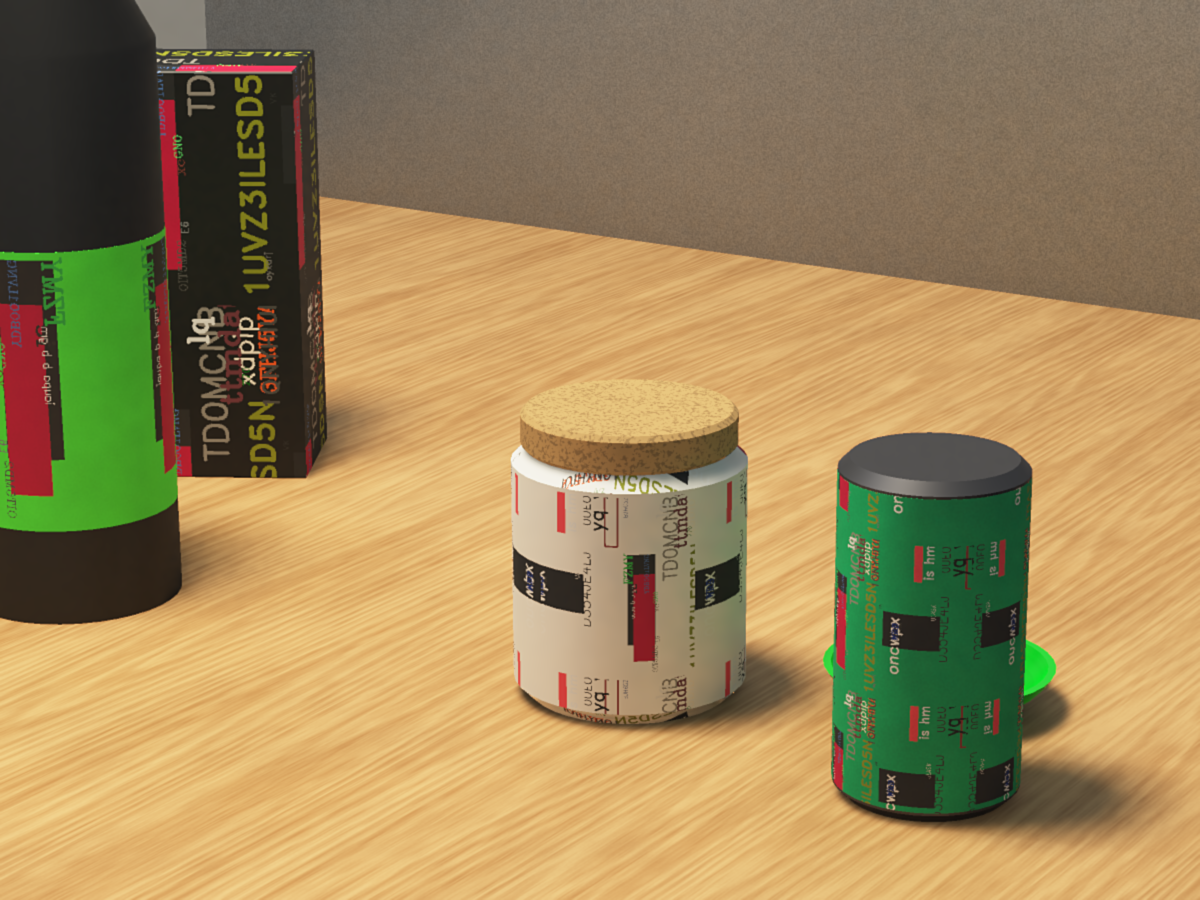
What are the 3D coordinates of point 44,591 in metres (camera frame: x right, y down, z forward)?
(-0.226, 0.057, 1.188)

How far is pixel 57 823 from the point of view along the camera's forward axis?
1003 millimetres

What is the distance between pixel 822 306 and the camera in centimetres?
170.1

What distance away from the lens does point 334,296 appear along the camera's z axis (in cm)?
173.0

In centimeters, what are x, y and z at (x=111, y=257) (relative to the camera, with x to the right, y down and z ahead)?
(-19.3, -7.6, 115.8)

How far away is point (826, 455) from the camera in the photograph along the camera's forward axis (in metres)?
1.415

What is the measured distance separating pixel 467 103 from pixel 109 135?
785 millimetres

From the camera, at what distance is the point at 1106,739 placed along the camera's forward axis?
3.512ft

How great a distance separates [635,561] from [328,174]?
0.982 m

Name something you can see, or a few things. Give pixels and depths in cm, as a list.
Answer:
- can (930, 625): 97.6 cm
- jar (629, 550): 106.1 cm

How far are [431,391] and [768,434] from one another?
190 mm

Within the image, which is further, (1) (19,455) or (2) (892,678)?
(1) (19,455)

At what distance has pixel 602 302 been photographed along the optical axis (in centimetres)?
171.2

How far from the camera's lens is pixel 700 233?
6.038ft

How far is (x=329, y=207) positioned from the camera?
1.971 metres

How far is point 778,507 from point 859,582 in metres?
0.352

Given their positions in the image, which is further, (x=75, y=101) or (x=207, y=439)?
(x=207, y=439)
